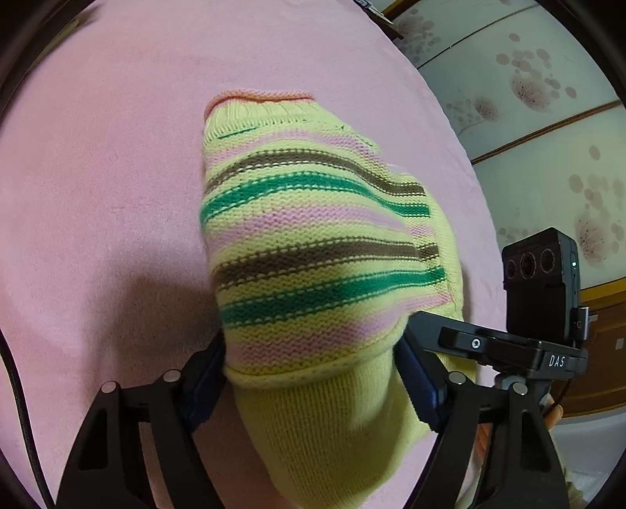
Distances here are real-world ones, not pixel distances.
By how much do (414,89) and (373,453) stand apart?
575 mm

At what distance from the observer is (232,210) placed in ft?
0.263

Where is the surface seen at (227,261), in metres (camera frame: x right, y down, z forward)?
(-0.029, -0.001, 0.079)

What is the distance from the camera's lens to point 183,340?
97mm

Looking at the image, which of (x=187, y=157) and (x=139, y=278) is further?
(x=187, y=157)

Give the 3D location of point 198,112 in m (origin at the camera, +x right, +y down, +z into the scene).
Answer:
(-0.075, -0.102, 0.124)

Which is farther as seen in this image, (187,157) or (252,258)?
(187,157)

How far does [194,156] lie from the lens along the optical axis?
0.379 ft

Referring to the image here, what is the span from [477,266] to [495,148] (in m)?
0.947

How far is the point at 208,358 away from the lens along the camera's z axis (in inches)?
3.18

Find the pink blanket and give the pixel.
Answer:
(98, 176)

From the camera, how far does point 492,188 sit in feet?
2.738

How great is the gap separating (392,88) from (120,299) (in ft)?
1.432

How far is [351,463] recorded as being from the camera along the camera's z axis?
7.6cm

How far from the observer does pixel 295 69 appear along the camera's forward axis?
18.6 cm

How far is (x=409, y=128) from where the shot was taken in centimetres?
28.0
